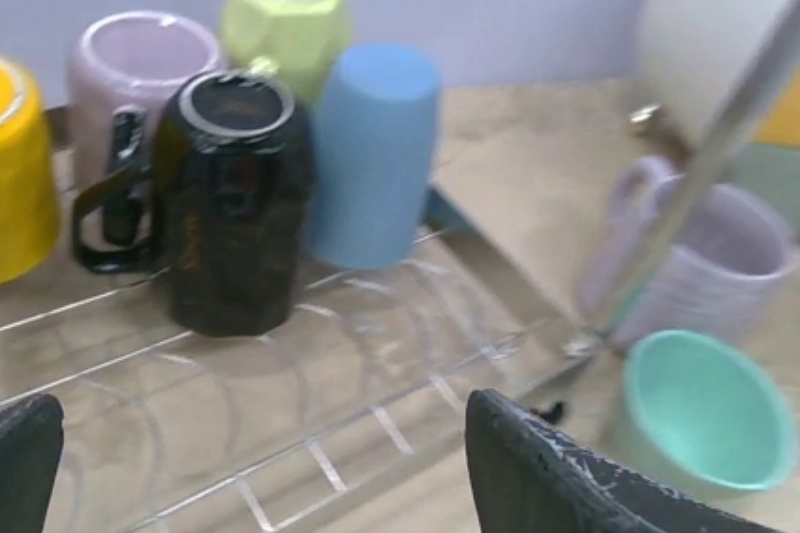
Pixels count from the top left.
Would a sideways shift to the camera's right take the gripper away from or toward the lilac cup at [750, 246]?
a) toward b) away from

a)

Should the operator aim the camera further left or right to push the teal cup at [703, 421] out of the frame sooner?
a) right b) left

b)

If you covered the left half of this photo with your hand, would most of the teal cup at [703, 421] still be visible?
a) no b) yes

b)

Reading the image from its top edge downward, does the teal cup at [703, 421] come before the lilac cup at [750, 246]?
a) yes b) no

b)

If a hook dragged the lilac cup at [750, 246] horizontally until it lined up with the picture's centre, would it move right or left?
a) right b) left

b)

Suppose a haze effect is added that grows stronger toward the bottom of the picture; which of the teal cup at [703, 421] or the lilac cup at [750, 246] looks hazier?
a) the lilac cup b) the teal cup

b)

